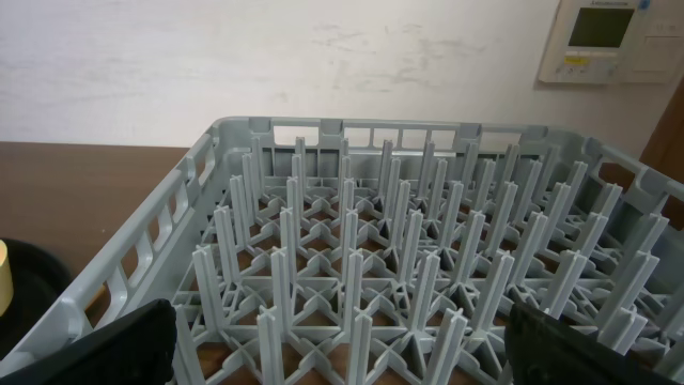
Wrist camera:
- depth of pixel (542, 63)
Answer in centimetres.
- approximately 56.7 cm
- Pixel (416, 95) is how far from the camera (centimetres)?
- approximately 59.2 cm
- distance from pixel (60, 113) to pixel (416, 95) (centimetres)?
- approximately 61.6 cm
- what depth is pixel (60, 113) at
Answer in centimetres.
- approximately 59.5 cm
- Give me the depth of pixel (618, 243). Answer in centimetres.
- approximately 38.9 cm
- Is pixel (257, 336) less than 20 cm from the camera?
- no
